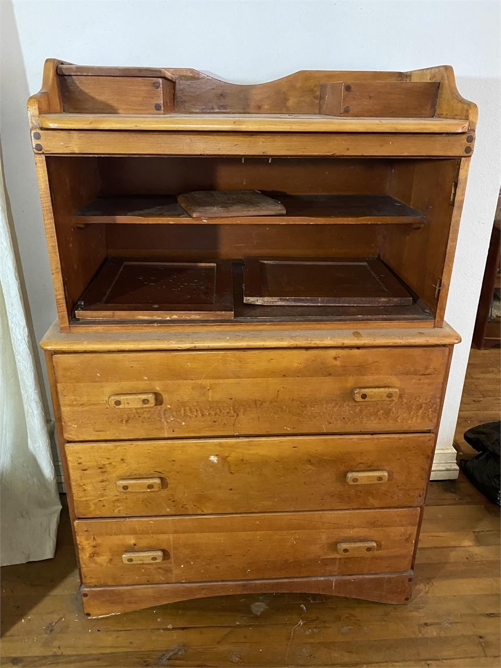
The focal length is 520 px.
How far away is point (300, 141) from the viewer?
121 centimetres

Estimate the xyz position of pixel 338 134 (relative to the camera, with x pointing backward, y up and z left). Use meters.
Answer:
(-1.21, 0.46, -0.20)

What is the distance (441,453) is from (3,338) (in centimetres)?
175

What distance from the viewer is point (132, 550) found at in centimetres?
154

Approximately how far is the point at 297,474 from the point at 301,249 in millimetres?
731

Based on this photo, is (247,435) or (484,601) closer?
(247,435)

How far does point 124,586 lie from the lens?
62.4 inches

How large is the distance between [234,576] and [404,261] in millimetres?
1094

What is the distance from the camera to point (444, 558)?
1.87m

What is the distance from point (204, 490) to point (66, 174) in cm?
92

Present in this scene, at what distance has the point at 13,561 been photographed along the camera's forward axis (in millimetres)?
1812

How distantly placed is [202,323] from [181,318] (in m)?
0.06

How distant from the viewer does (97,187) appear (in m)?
1.60

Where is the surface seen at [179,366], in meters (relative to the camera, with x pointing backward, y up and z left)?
(-1.33, -0.08, 0.18)

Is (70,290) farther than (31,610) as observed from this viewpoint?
No

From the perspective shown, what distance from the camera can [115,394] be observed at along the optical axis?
1.34 meters

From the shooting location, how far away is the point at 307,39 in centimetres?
156

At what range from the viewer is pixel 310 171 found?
1.66m

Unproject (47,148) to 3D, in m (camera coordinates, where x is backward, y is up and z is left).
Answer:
(-1.16, 0.41, 0.45)

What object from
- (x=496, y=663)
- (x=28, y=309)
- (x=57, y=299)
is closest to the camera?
(x=57, y=299)

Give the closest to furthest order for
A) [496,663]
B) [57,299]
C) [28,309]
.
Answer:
[57,299] → [496,663] → [28,309]

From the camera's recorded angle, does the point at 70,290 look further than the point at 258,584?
No

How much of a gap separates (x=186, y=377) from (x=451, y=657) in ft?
3.78
